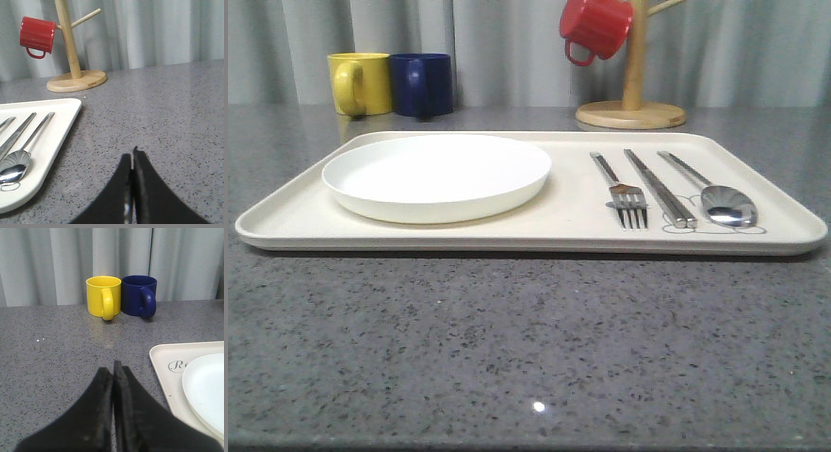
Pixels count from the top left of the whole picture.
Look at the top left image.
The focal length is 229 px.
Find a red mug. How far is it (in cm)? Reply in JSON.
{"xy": [37, 35], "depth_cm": 50.0}
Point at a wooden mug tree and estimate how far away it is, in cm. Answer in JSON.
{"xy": [72, 60], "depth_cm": 56.4}
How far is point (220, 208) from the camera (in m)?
0.20
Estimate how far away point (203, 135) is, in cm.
30.3
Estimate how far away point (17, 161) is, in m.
0.27
